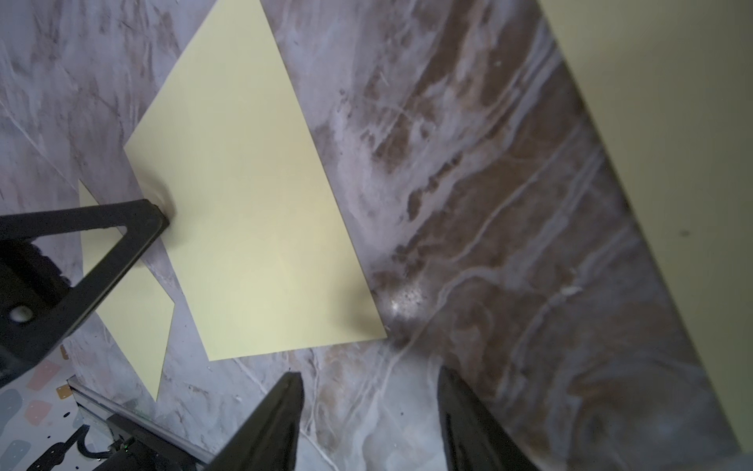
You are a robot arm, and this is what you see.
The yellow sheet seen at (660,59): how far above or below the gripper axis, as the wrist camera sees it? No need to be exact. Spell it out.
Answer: up by four inches
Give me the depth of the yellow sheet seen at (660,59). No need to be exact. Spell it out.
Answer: two inches
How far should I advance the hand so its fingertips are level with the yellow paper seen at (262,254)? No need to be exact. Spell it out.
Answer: two inches
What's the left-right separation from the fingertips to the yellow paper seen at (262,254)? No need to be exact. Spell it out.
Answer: left by two inches
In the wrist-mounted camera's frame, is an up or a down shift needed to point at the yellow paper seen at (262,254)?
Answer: up
